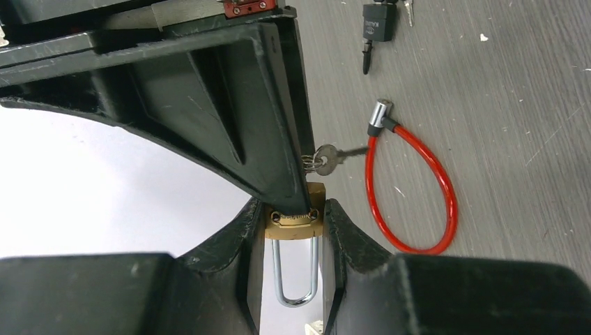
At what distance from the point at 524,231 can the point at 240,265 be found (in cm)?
37.6

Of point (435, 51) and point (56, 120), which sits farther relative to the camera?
point (56, 120)

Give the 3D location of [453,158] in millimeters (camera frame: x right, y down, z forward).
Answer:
(207, -14, 393)

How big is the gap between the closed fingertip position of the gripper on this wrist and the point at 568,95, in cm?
30.4

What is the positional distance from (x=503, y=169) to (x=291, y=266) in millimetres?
538

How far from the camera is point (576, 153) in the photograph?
28.2 cm

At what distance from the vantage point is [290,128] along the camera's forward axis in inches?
4.33

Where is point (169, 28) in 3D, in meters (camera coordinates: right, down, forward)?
(-0.046, -0.051, 0.109)

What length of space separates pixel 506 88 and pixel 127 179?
67.9cm

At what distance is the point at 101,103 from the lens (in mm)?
104

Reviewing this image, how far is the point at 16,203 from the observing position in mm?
563

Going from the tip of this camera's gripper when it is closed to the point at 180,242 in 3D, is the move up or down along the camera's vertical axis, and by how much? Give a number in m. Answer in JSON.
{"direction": "down", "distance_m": 0.143}

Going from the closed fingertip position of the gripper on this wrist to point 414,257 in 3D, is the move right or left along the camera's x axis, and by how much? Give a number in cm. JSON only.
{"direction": "right", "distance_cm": 1.6}

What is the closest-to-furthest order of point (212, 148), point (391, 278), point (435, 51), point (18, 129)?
1. point (391, 278)
2. point (212, 148)
3. point (435, 51)
4. point (18, 129)

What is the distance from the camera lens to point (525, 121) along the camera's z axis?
12.37 inches

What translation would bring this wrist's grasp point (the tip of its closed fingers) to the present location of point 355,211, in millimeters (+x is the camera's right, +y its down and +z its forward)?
(122, 66, 446)

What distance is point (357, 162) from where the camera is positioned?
56.9 cm

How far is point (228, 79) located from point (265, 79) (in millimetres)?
14

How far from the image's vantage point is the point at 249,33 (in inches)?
3.31

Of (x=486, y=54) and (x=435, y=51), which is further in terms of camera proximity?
(x=435, y=51)

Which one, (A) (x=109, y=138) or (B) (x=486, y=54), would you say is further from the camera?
(A) (x=109, y=138)

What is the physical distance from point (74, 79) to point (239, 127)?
0.060 m

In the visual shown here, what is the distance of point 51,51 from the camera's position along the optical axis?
3.59 inches

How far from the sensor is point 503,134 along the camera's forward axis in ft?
1.098

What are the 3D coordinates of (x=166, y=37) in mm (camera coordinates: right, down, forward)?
(-46, -48, 108)

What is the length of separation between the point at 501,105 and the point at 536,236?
148mm

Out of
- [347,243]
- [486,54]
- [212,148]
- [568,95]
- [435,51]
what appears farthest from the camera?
[435,51]
